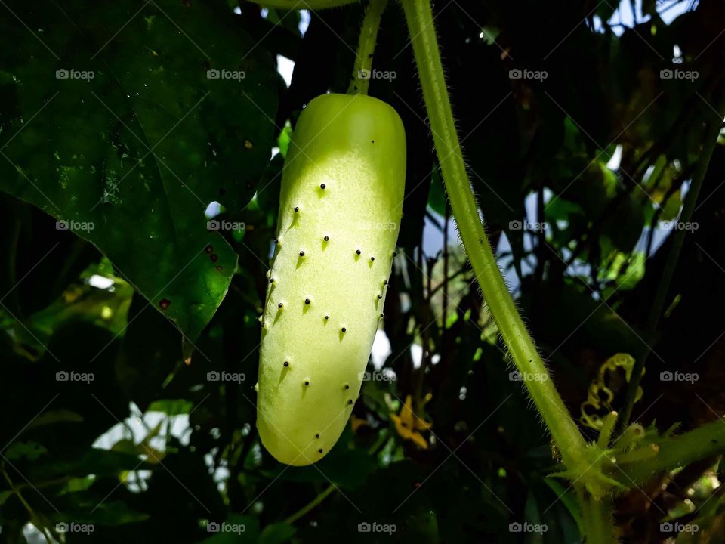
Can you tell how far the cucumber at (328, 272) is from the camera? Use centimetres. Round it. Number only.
35

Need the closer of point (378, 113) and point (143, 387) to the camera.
point (378, 113)

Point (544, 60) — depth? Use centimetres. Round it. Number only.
48

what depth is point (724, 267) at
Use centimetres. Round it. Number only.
50

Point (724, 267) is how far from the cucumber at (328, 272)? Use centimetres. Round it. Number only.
24

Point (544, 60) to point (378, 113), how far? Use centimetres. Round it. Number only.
14

